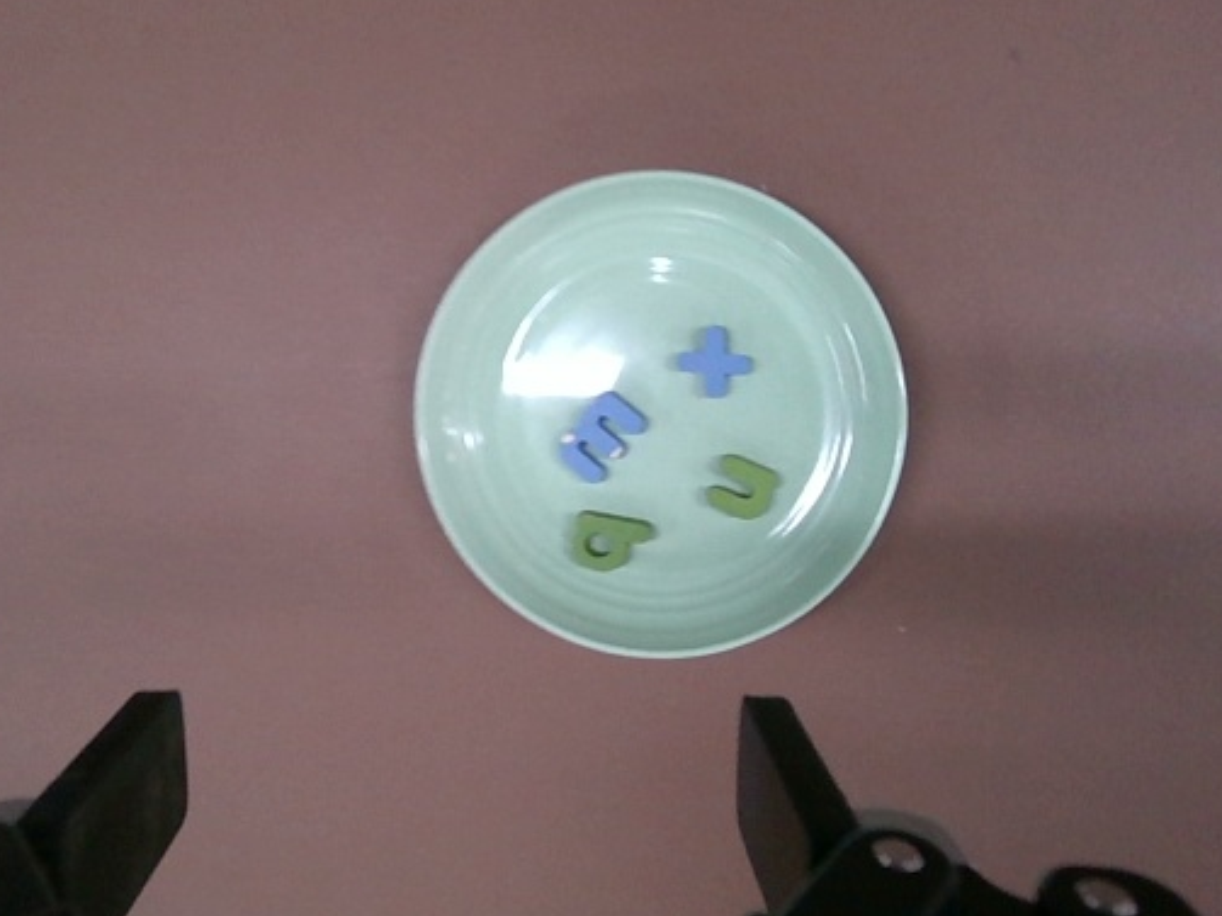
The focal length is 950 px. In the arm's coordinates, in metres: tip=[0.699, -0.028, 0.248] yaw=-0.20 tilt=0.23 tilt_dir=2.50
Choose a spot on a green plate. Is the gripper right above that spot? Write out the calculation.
Green plate: pixel (538, 285)
Going straight down, the gripper lands at: (617, 537)
Error right in the image: about -0.031 m
Error up in the image: about 0.109 m
Image right, in the arm's axes = (cos(yaw), sin(yaw)) = (cos(-0.20), sin(-0.20)) = (0.980, -0.199)
Image up, in the arm's axes = (-sin(yaw), cos(yaw)) = (0.199, 0.980)
Move = error right * image right + error up * image up = -0.031 * (0.980, -0.199) + 0.109 * (0.199, 0.980) = (-0.009, 0.113) m
Goal = tip + move = (0.699, -0.028) + (-0.009, 0.113) = (0.690, 0.085) m
Length of the move = sqrt((-0.009)^2 + 0.113^2) = 0.113 m
Lined up (within 0.02 m)? 0.113 >= 0.02, so no
